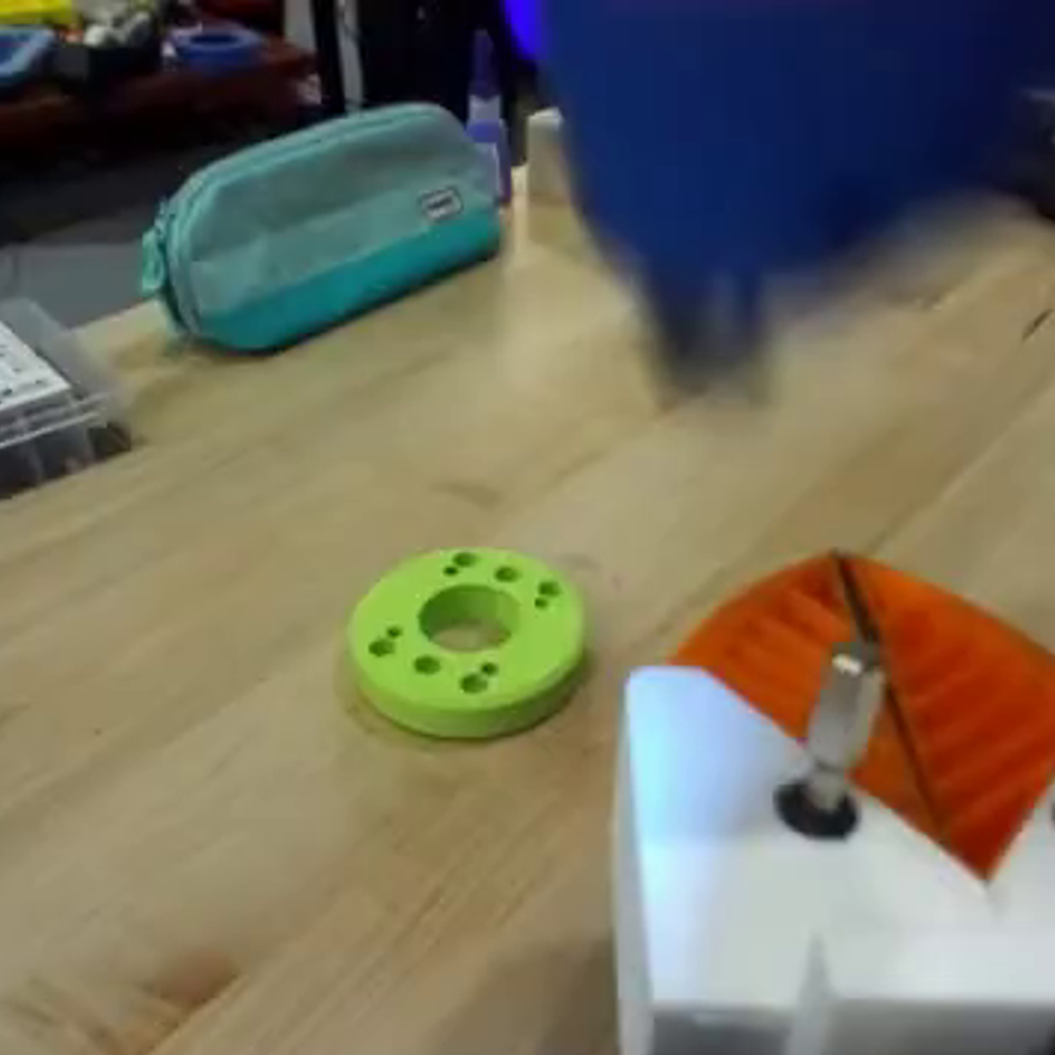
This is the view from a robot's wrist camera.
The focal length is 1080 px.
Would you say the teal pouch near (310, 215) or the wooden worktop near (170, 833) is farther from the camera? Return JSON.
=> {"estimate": "teal pouch"}
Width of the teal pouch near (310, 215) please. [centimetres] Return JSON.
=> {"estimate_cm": 10.4}
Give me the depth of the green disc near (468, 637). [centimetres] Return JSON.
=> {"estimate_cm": 42.1}
